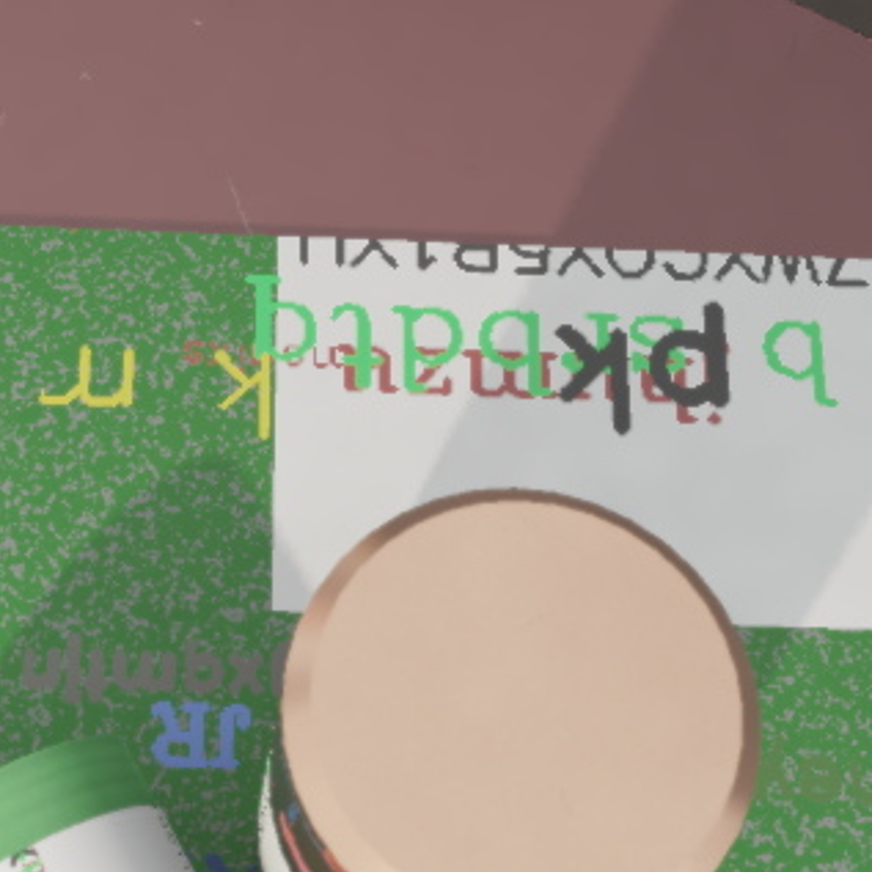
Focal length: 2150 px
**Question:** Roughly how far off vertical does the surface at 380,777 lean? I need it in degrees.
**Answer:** 90 deg

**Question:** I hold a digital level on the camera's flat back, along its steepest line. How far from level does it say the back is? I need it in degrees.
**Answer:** 24 deg

